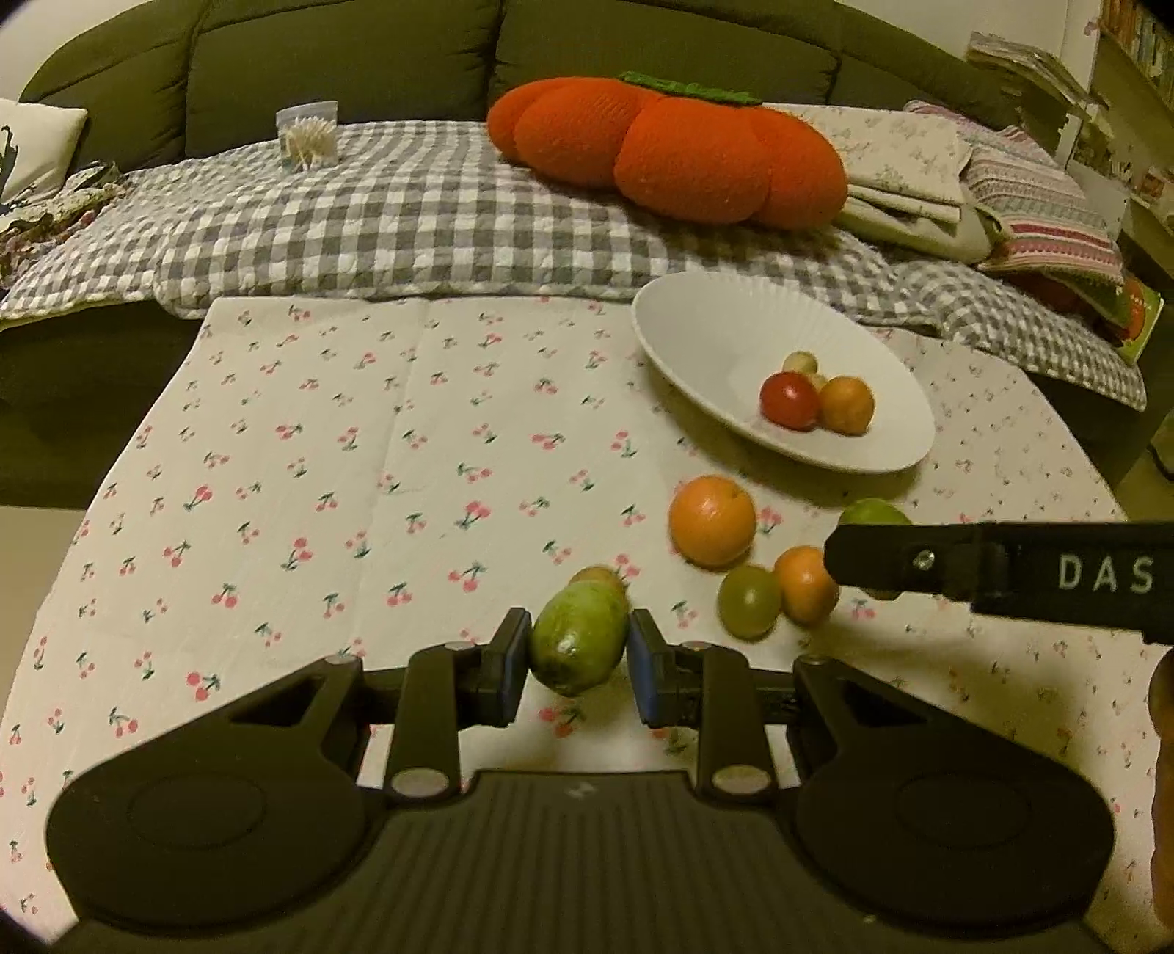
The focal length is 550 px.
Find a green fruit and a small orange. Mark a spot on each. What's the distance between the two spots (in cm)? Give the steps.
Green fruit: at (580, 630), depth ≈ 13.6 cm
Small orange: at (711, 511), depth ≈ 22.9 cm
Gap across the image ≈ 6.2 cm
Depth gap = 22.9 - 13.6 = 9.3 cm
Straight-line distance = √(gap across the image² + depth gap²) = √(6.2² + 9.3²) = 11.2 cm
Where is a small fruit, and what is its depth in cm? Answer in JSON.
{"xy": [789, 398], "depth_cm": 30.0}
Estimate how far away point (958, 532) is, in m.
0.110
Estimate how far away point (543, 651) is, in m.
0.137
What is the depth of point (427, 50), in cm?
62.0
